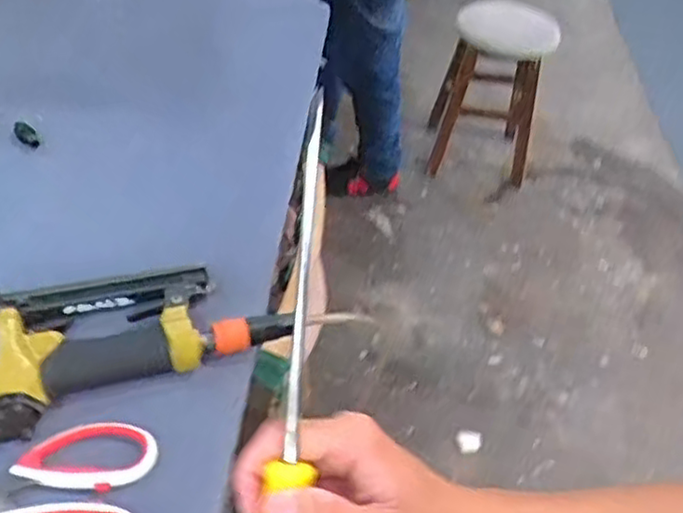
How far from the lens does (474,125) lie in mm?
2217

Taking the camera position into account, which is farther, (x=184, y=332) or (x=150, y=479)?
(x=184, y=332)

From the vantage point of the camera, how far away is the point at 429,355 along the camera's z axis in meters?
1.53

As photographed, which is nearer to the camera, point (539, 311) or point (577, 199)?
point (539, 311)

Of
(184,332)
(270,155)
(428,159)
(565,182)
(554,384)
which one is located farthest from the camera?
(428,159)

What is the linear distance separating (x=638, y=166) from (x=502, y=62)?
1.884 ft

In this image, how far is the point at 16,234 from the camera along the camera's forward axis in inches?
27.33

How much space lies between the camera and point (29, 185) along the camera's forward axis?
29.27 inches

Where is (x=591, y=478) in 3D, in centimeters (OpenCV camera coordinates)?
(50.4, 44.7, 143.3)

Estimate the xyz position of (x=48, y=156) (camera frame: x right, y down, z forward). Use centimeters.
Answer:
(-32.3, -11.0, 76.2)

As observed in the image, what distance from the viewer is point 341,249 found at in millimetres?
1707

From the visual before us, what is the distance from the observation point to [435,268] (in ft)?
5.66

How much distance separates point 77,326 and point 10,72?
481 millimetres

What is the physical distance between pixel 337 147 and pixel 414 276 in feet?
1.68

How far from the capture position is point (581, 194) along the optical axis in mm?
2092

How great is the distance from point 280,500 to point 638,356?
1421mm

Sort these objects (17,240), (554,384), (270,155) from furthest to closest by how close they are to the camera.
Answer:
1. (554,384)
2. (270,155)
3. (17,240)

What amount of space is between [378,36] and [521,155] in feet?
2.51

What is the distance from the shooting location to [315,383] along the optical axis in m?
1.51

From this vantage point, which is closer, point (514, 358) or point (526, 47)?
point (514, 358)

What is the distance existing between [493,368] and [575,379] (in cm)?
17.3

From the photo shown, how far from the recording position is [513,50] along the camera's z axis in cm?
200.0

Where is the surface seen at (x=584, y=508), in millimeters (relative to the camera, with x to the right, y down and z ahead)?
(130, 135, 380)
